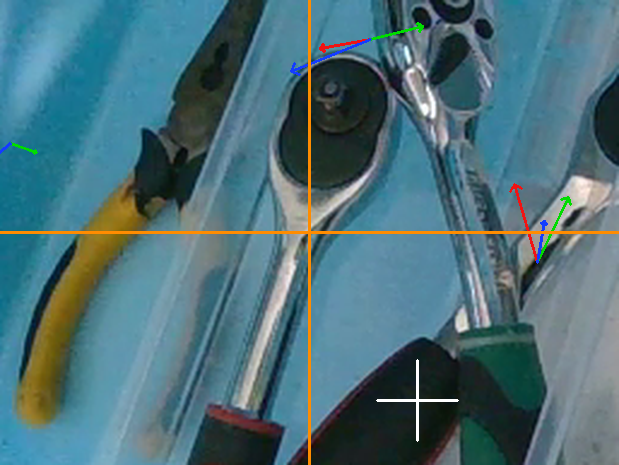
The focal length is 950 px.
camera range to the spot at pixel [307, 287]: 21.4 cm
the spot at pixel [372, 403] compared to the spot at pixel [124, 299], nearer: The spot at pixel [372, 403]
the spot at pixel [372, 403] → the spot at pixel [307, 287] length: 3.2 cm
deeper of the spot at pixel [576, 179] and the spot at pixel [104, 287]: The spot at pixel [104, 287]
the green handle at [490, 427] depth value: 18.2 cm
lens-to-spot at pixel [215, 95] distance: 30.8 cm
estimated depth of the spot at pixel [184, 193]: 30.4 cm
